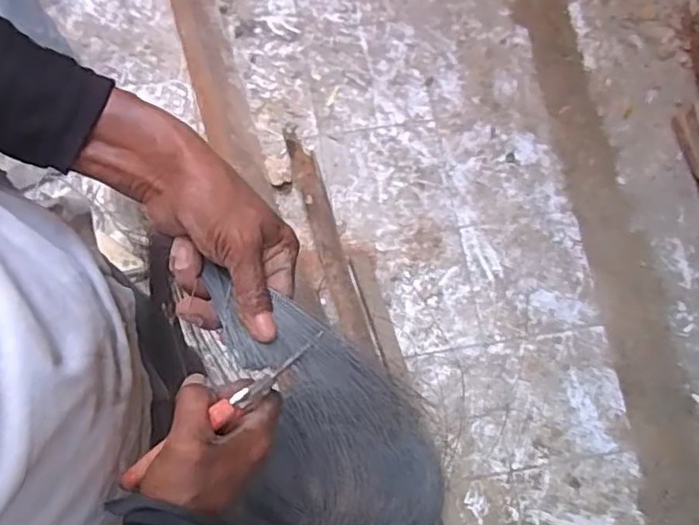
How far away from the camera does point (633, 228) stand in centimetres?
146.4

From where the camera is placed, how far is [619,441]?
1.297 meters

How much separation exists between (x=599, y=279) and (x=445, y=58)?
67.7 cm

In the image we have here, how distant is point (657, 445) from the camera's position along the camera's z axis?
1295 mm

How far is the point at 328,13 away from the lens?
1.662 meters

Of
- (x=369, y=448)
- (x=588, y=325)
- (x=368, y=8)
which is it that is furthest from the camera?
(x=368, y=8)

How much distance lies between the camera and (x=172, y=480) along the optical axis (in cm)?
37.8

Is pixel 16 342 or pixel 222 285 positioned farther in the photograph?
pixel 222 285

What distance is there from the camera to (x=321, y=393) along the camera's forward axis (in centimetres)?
111.8

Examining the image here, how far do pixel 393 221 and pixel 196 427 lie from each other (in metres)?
1.129

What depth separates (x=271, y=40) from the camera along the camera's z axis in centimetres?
163.5

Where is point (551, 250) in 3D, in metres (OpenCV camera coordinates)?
(0.487, -0.023, 1.444)

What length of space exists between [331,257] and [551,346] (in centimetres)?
54.5

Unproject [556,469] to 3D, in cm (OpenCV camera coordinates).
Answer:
(46.5, 46.2, 128.6)

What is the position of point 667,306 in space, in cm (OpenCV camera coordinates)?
(75.2, 10.6, 139.6)

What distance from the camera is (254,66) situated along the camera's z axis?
5.280ft

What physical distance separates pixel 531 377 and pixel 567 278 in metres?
0.257

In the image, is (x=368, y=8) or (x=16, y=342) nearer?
(x=16, y=342)

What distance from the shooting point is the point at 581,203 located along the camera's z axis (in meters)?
1.491

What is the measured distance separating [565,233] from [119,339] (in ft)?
4.035

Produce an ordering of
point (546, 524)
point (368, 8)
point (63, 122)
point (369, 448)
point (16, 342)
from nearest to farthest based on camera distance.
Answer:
point (16, 342) → point (63, 122) → point (369, 448) → point (546, 524) → point (368, 8)

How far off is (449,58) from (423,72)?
0.078m

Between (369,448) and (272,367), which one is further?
(369,448)
